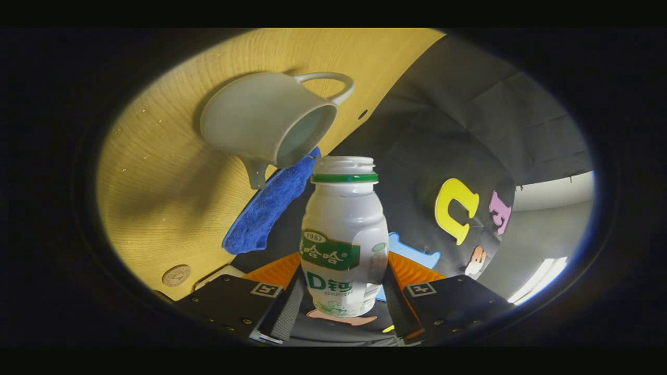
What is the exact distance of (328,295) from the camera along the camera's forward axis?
0.104 metres

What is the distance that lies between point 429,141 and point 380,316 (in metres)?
0.863

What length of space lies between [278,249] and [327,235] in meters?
0.479

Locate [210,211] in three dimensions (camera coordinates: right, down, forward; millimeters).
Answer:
(-142, 11, 168)

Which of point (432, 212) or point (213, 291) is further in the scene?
point (432, 212)

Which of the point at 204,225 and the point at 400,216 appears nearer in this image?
the point at 204,225

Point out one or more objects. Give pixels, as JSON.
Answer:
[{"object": "water bottle", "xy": [344, 240]}, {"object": "bench", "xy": [157, 208]}, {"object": "open teapot", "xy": [260, 122]}]

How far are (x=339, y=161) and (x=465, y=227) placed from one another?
31.75 inches

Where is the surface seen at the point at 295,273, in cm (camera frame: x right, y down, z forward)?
(-2.3, 5.3, 10.4)

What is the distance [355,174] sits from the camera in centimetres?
8.9

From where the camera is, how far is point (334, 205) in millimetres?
90

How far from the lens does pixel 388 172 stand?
64.8cm

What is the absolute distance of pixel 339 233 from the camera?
3.45 inches

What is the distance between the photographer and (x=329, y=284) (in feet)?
0.325

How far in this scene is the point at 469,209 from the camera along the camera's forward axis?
0.623 metres

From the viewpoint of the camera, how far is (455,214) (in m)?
0.632

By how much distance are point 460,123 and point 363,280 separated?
976 millimetres

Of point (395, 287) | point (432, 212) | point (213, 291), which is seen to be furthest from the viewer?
point (432, 212)
